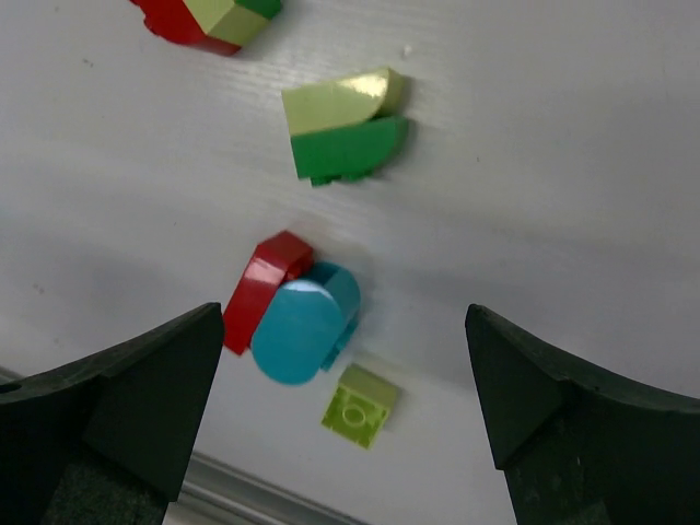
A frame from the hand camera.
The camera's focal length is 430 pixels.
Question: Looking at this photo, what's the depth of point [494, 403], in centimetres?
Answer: about 11.7 centimetres

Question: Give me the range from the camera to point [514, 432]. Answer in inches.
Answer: about 4.0 inches

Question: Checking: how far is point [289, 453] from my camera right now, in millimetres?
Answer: about 279 millimetres

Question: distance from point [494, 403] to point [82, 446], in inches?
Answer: about 3.8 inches

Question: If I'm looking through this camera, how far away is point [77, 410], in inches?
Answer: about 2.9 inches

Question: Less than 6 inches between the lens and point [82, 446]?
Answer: yes

